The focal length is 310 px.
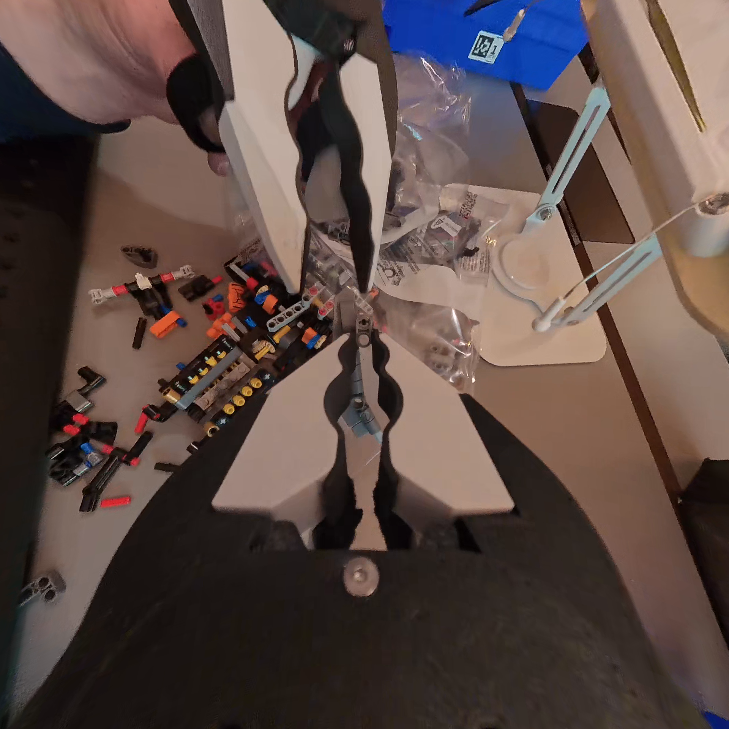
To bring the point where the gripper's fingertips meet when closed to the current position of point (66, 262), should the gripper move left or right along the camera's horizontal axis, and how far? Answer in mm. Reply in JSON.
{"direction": "left", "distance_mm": 220}

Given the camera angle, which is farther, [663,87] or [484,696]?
[663,87]

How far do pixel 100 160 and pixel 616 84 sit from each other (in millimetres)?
403

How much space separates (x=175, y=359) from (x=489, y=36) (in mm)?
559

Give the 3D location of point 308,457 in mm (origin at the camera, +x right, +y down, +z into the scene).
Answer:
(-13, 22, 74)

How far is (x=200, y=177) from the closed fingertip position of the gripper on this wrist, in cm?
26.1

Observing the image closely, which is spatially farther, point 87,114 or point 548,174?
point 548,174

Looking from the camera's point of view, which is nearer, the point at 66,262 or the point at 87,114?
the point at 87,114

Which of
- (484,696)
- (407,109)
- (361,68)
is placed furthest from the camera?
(407,109)

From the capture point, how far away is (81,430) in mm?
204

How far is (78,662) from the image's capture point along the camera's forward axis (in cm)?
4.3

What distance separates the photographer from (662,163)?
16.6 centimetres

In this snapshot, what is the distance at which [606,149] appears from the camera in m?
0.469

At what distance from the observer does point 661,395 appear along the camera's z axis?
0.337 m

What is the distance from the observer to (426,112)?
0.334 metres

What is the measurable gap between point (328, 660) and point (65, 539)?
0.785 ft

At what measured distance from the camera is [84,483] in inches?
7.77

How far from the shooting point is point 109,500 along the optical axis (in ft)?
0.638

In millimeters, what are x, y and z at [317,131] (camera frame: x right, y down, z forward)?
(-23, -117, 153)

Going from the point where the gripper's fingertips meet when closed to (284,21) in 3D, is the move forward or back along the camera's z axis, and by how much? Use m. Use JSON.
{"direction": "back", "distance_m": 0.029}

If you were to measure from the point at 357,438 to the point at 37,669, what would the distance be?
0.219 m

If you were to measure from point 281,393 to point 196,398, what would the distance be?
5.64 inches

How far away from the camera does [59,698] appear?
41mm

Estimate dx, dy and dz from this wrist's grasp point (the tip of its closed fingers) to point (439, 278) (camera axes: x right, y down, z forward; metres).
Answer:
(0.065, -0.060, 0.115)

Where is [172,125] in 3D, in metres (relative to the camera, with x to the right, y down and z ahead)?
(-0.186, -0.233, 0.298)

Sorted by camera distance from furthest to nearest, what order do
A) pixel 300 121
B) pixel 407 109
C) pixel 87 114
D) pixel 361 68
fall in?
pixel 407 109 → pixel 87 114 → pixel 300 121 → pixel 361 68

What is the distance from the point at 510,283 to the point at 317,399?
30.7 centimetres
